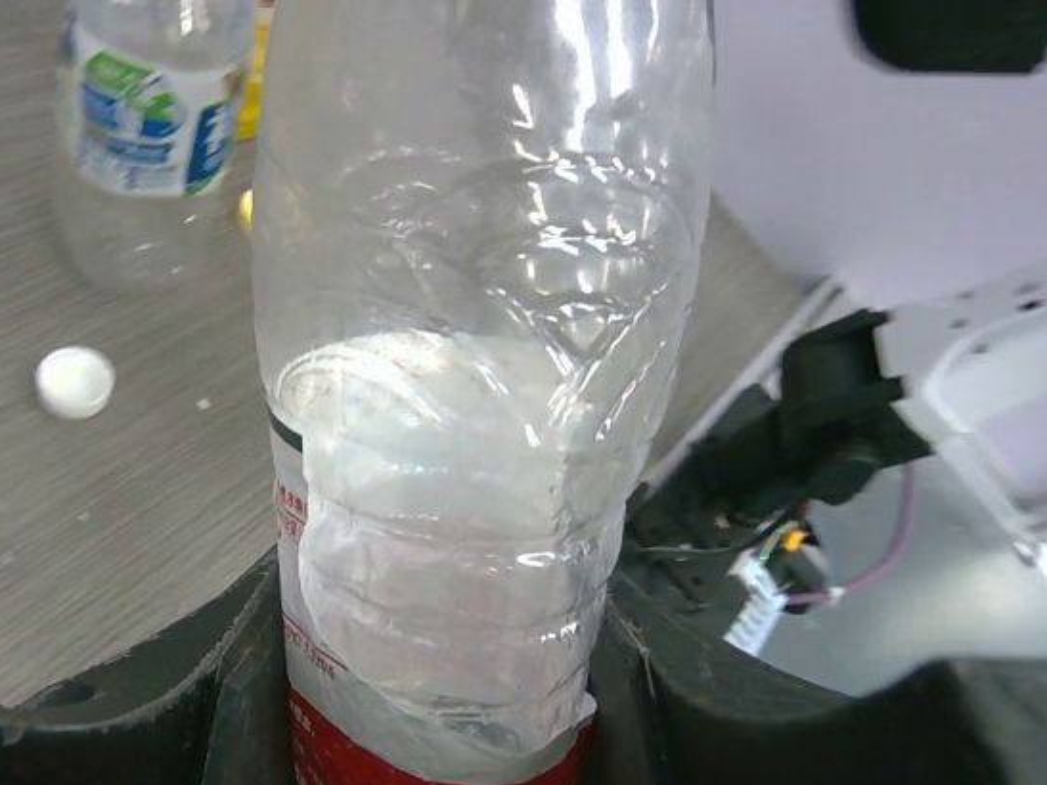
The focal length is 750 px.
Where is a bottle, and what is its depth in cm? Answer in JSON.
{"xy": [150, 67], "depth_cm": 26.3}
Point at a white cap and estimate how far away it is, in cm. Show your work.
Location: (73, 374)
Endpoints: (74, 347), (74, 418)
Span in the image = 418 - 347 = 71 px
Physical span ≈ 3.4 cm
Depth = focal length * physical span / span in the image = 750 * 3.4 / 71 = 35.9 cm
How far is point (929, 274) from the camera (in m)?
0.657
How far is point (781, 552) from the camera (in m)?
0.530
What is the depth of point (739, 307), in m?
0.626
